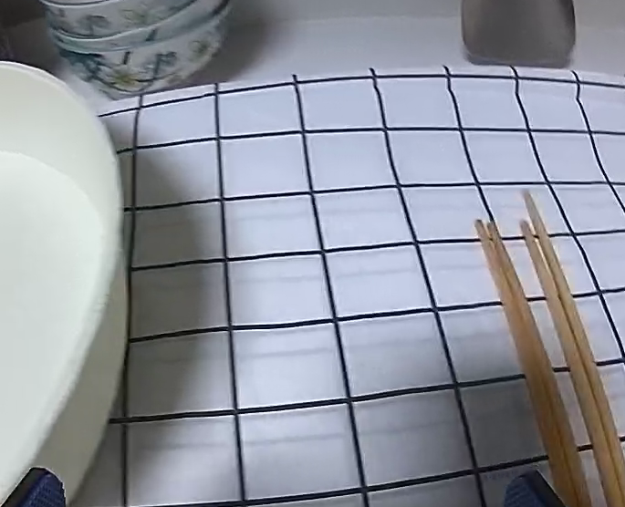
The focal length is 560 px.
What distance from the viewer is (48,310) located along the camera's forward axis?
0.738 feet

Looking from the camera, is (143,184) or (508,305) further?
(143,184)

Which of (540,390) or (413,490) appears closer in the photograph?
(413,490)

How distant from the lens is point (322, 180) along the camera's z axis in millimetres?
306

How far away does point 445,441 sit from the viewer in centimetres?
22.0

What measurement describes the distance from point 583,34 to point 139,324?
45.8 cm

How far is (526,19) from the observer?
350mm

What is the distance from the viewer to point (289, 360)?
0.791 feet

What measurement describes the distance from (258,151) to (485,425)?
7.36 inches

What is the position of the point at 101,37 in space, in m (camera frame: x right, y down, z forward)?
(-0.117, -0.125, 0.286)

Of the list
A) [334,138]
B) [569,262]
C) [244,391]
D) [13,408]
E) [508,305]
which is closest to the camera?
[13,408]

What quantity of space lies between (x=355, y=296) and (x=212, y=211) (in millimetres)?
89

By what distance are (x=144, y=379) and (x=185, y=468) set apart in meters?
0.04

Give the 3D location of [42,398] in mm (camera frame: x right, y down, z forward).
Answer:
(-108, 56, 200)

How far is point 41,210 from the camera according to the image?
0.26 meters

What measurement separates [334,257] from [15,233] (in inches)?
6.32

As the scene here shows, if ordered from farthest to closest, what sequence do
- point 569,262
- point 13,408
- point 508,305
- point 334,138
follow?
point 334,138
point 569,262
point 508,305
point 13,408

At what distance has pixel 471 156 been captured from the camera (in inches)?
12.68

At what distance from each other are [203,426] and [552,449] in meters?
0.15

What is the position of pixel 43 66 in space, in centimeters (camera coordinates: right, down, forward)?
(-20.6, -15.2, 38.4)

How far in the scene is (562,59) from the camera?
0.38m

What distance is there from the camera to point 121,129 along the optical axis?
312 millimetres

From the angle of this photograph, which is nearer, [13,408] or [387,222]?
[13,408]
